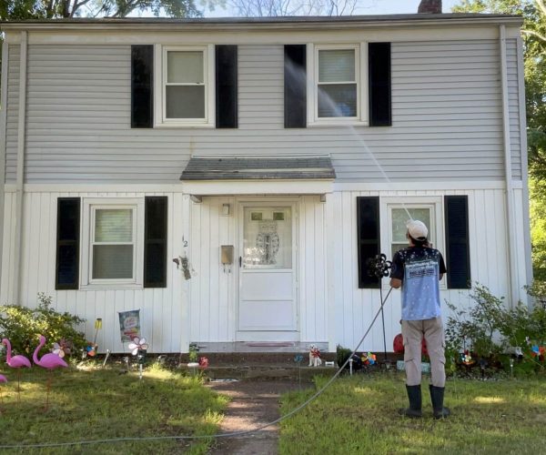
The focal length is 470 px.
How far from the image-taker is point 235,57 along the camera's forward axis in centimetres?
736

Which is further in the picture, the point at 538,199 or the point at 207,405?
the point at 538,199

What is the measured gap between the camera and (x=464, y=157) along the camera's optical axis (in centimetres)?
720

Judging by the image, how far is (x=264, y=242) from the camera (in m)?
7.28

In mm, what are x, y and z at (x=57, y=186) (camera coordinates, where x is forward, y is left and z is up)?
(7211, 3291, 633)

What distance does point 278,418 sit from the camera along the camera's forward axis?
4.59m

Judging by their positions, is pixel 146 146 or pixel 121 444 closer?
pixel 121 444

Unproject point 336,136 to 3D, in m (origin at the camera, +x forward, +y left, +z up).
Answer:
(7.25, -0.97, 1.41)

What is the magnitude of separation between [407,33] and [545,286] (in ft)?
15.3

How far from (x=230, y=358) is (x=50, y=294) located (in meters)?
2.97

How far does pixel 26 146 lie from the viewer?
7.27 m

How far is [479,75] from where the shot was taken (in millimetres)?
7285

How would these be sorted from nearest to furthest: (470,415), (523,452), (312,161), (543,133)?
1. (523,452)
2. (470,415)
3. (312,161)
4. (543,133)

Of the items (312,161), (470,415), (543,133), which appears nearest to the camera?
(470,415)

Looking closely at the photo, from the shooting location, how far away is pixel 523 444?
378 centimetres

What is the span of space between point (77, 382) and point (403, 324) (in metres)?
3.86

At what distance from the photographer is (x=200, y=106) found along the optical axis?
7.41 metres

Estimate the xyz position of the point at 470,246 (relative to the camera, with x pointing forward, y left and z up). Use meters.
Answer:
(7.08, -2.96, -0.28)

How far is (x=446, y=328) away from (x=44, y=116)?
6861mm

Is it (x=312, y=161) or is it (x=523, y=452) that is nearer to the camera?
(x=523, y=452)

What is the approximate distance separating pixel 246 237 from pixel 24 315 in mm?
3291

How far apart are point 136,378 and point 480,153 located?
5877 mm

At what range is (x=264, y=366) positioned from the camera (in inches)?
244
